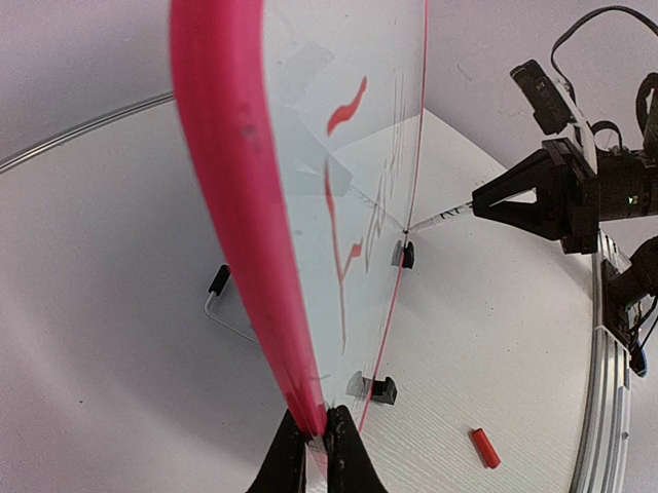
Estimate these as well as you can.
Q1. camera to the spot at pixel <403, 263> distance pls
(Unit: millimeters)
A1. About 370 mm from the camera.

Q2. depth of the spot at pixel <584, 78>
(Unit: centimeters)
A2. The camera is 48.9 cm from the spot at pixel <584, 78>.

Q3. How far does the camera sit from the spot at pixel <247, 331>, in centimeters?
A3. Estimated at 27.8 cm.

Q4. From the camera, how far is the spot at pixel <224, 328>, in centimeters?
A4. Its depth is about 27.3 cm.

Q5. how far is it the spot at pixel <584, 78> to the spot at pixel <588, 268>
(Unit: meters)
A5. Straight line: 0.368 m.

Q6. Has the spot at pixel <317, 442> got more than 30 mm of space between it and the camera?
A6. yes

